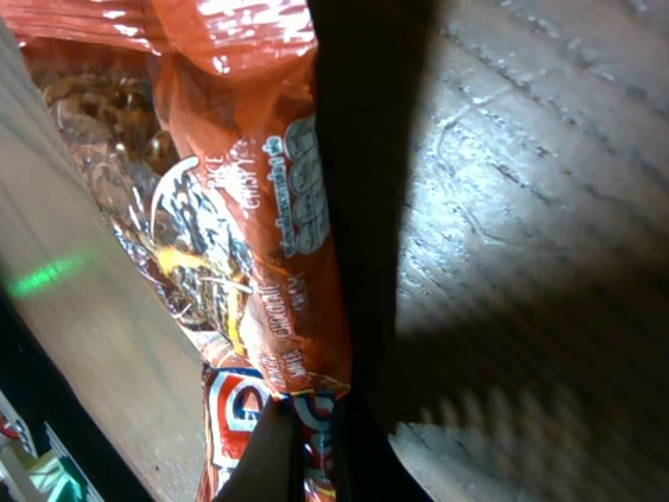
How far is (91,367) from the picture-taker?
0.719 feet

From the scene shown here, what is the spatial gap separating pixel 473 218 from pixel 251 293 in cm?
3.5

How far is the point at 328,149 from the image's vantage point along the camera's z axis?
0.072m

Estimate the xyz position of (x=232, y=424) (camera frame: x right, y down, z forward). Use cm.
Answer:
(-2.3, 3.8, 9.9)

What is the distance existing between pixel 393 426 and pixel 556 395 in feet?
0.115

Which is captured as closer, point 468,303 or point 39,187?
point 468,303

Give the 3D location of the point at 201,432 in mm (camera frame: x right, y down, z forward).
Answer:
(-48, 66, 161)

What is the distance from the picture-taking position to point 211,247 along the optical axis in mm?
74

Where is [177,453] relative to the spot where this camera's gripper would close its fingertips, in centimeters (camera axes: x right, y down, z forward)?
(-6.1, 5.2, 9.4)

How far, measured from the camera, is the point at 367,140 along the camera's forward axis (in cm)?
6.7

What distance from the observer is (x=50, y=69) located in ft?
0.259

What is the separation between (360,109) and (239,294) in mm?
35

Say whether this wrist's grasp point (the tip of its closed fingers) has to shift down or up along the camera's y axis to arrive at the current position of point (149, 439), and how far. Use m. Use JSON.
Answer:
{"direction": "down", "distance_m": 0.054}

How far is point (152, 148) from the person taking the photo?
0.075m

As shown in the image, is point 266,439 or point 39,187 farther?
point 39,187

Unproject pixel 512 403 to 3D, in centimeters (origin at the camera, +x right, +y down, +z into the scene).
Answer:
(2.7, 2.3, 7.1)

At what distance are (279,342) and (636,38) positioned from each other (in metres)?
0.059

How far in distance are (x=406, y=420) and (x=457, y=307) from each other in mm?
31

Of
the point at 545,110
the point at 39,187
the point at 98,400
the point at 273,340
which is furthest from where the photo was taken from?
the point at 98,400

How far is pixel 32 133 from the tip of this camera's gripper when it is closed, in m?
0.129

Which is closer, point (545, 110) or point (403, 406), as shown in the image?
point (545, 110)

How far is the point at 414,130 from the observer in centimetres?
6.2

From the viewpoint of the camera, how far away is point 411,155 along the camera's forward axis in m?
0.064

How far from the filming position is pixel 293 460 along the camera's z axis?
0.066 m

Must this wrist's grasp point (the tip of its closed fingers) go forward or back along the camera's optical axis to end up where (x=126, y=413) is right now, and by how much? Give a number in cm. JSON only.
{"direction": "forward", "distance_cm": 11.9}

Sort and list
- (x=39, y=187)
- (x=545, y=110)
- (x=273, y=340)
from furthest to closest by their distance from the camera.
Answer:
(x=39, y=187), (x=273, y=340), (x=545, y=110)

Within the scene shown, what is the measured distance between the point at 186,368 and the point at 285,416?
81 mm
